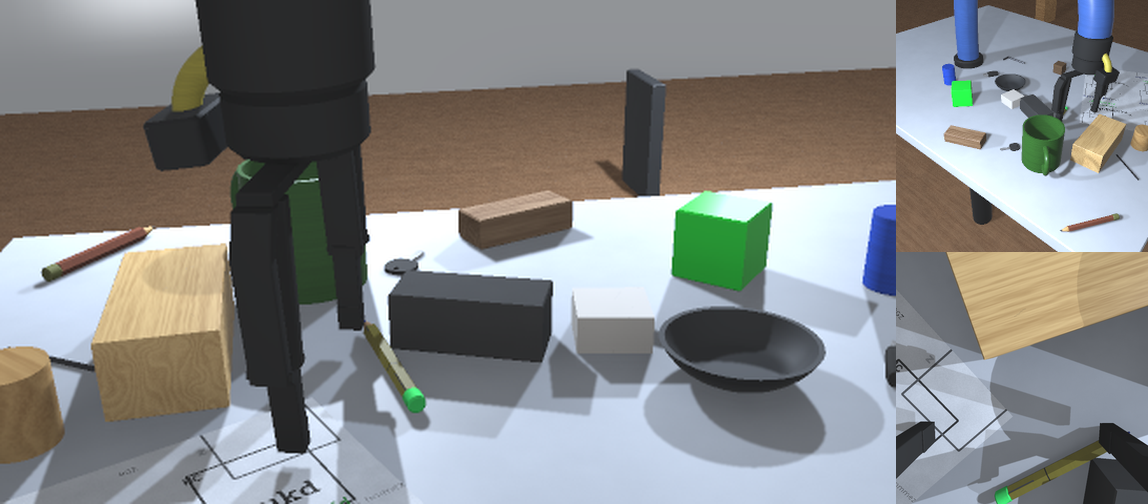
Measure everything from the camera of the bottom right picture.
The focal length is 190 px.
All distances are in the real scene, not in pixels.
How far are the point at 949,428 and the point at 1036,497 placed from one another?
0.267 ft

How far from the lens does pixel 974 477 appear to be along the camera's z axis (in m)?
0.137

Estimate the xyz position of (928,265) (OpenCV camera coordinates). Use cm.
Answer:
(-5.7, -6.9, 11.8)

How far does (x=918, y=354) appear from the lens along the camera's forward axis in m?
0.124

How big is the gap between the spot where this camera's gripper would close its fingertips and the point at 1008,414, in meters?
0.014

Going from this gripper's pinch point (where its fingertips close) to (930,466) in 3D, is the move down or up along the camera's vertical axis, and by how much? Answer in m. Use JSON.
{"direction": "down", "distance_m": 0.026}

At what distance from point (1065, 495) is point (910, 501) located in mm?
111

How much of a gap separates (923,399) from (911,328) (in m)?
0.046

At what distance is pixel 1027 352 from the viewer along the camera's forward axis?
0.420 feet

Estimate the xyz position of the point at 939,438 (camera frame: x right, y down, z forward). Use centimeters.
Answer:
(-5.6, 4.1, 13.1)

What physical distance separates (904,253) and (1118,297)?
0.406 ft

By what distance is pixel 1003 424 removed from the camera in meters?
0.133

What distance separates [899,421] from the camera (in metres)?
0.128

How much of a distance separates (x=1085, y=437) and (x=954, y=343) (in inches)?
4.36

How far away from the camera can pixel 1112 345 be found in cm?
13.1

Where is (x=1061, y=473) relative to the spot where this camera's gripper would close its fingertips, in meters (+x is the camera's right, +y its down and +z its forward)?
(0.029, 0.029, 0.005)

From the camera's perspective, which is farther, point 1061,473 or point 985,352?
point 1061,473

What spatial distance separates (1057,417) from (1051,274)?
3.55 inches

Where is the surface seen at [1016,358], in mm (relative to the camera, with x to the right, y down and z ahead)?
(-3, -13, 128)

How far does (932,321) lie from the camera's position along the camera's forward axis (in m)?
0.122

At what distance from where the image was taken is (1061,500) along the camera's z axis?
0.468 feet

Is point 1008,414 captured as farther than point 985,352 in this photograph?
Yes

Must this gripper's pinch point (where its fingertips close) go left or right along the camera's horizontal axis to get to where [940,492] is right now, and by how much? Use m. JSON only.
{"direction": "left", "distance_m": 0.055}

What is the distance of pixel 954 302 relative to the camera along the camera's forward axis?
0.398 feet
